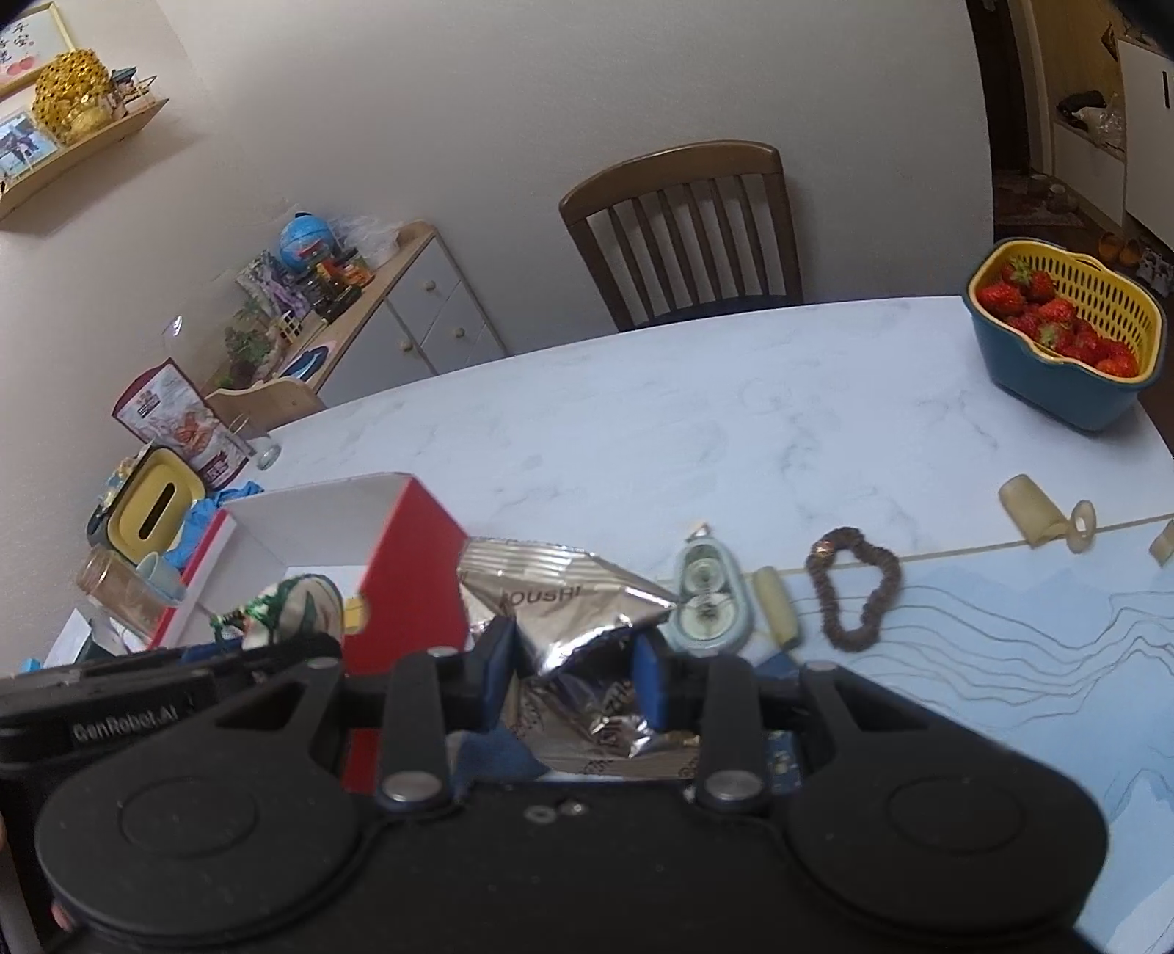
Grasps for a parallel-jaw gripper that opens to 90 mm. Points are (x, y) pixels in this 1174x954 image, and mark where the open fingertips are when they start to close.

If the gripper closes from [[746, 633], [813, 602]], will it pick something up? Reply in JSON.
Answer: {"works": true}

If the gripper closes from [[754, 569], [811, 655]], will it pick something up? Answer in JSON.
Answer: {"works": true}

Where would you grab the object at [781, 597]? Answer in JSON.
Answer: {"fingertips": [[756, 622], [799, 601]]}

